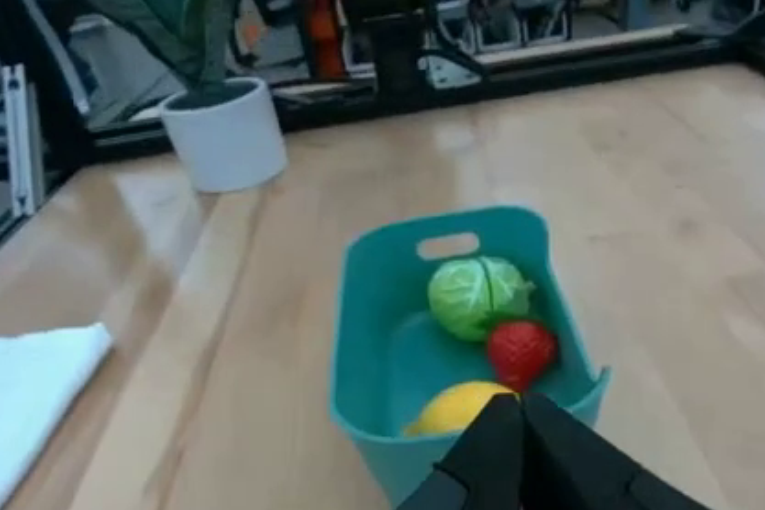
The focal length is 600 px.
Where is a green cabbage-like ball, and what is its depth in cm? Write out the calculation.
Position in the image: (477, 292)
Edge pixels: (428, 299), (527, 299)
Size in pixels = 527 - 428 = 99 px
Physical size ≈ 5.1 cm
Depth = focal length · physical size / size in pixels = 600 · 5.1 / 99 = 30.9 cm
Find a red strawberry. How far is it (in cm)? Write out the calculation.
Position in the image: (521, 345)
Edge pixels: (496, 373), (542, 326)
Size in pixels = √((542 - 496)² + (373 - 326)²) = 66 px
Physical size ≈ 3.1 cm
Depth = focal length · physical size / size in pixels = 600 · 3.1 / 66 = 28.2 cm
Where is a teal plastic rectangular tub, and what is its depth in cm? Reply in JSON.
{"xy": [400, 360], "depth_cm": 31.4}
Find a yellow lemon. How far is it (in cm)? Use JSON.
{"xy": [457, 404], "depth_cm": 22.9}
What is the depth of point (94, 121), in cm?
68.4
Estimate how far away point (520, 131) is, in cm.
56.1
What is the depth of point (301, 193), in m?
0.514
